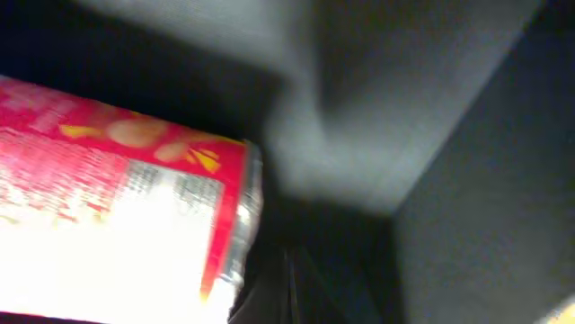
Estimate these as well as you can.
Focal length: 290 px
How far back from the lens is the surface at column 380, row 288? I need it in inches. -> 6.3 in
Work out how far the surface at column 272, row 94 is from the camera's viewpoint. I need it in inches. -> 4.8 in
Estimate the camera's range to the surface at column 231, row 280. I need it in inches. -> 3.1 in
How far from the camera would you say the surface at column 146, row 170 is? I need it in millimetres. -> 78 mm
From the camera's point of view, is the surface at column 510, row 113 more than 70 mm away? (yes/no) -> Yes
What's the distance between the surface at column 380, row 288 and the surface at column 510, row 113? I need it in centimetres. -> 10.6 cm
